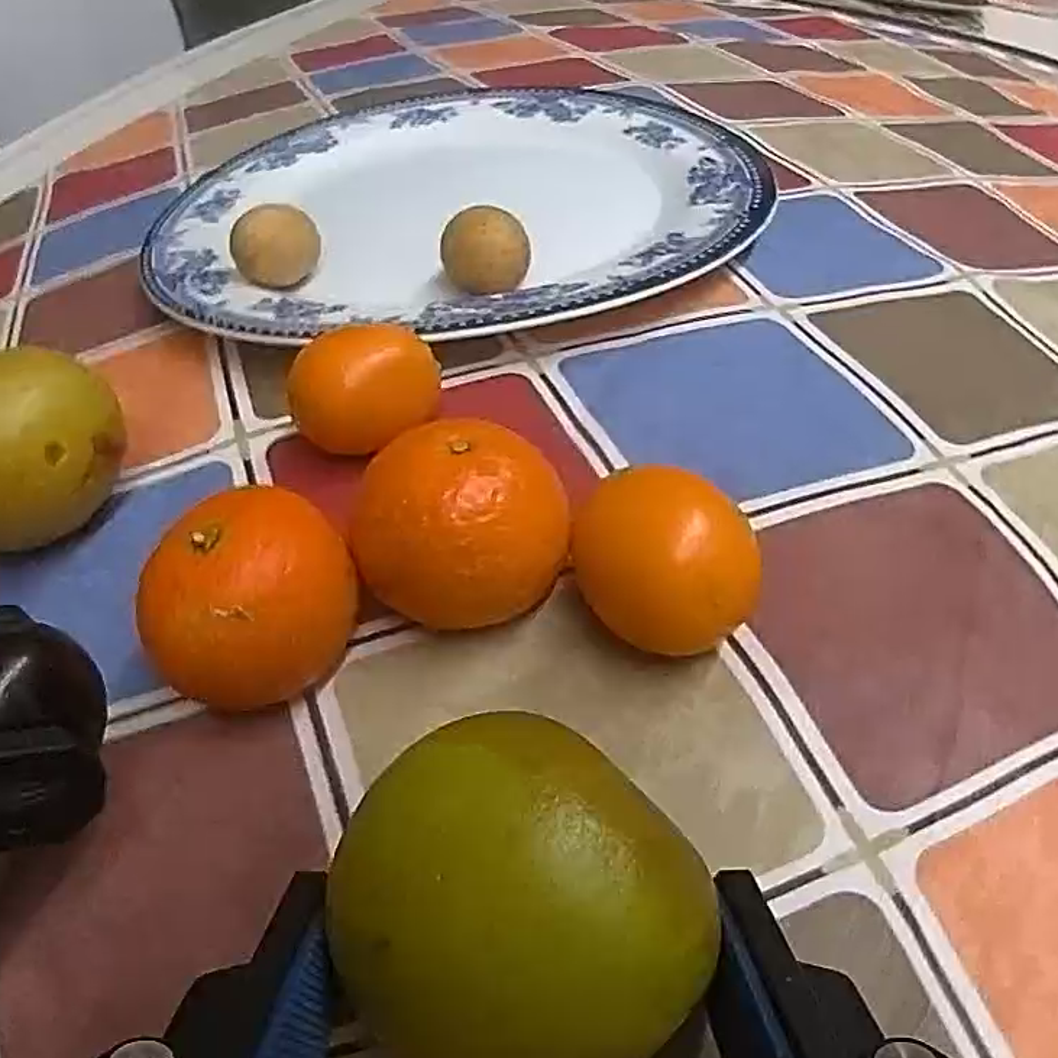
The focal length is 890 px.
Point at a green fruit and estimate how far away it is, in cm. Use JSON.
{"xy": [520, 912], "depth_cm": 9.0}
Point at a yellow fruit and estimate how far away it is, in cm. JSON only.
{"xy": [20, 436], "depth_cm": 16.3}
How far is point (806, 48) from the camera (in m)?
0.432
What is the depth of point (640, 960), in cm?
9.2
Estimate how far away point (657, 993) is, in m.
0.094
